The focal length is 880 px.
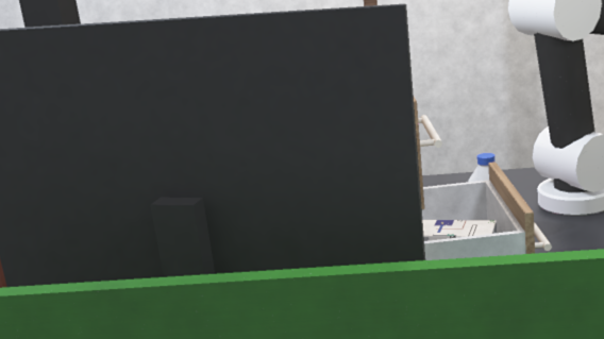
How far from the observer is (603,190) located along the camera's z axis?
5.202 feet

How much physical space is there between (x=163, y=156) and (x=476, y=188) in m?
0.573

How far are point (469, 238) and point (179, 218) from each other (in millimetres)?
403

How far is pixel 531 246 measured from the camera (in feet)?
3.878

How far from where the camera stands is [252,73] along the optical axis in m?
0.955

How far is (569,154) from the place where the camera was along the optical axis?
5.101 ft

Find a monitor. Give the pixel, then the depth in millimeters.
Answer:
(195, 143), 1008 millimeters

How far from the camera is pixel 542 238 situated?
1251mm

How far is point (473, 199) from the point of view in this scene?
1.400 metres

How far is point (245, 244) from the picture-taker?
102.8 cm

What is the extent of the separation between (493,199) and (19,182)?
68.0 centimetres

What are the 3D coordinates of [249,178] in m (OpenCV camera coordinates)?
(-0.059, 0.010, 0.997)

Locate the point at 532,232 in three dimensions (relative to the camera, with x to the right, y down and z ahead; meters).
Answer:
(0.309, 0.084, 1.176)

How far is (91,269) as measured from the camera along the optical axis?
111.8 cm

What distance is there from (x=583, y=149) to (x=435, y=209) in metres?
0.326
